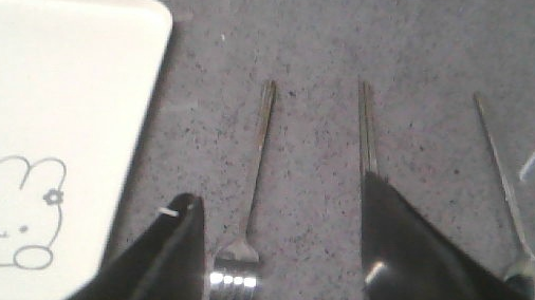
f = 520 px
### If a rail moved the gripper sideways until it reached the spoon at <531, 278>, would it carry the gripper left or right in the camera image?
right

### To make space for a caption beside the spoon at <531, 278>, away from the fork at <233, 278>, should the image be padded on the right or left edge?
right

